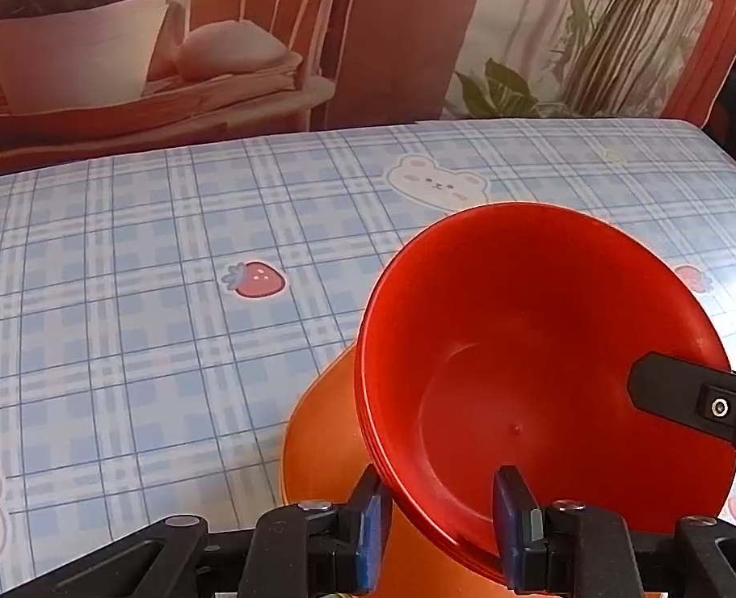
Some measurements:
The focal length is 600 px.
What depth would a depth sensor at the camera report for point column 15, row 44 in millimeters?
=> approximately 357 mm
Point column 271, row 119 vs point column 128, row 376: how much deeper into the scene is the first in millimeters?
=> approximately 255 mm
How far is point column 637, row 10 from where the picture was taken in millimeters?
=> approximately 527 mm
